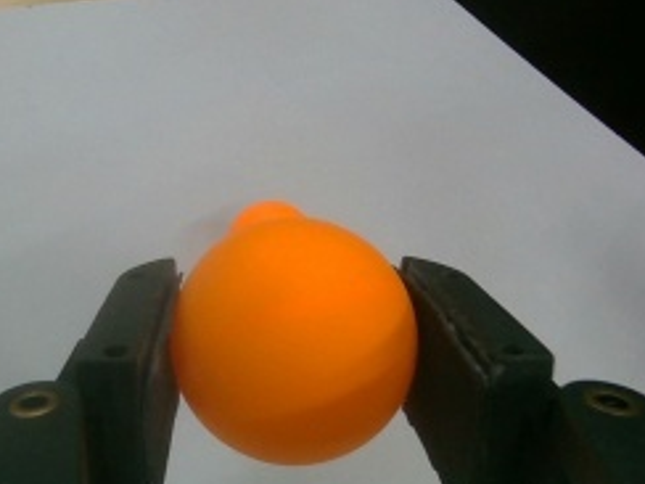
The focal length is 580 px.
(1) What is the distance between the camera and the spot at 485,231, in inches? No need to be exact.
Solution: Around 15in.
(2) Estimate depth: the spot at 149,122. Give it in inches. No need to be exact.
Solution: Around 12in.
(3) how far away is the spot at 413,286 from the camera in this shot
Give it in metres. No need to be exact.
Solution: Around 0.09m.
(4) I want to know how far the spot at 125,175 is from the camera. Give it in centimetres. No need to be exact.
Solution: Around 28cm.
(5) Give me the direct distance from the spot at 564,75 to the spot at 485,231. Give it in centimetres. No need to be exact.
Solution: Around 64cm.
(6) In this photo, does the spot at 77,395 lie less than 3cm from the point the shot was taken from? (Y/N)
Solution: N.
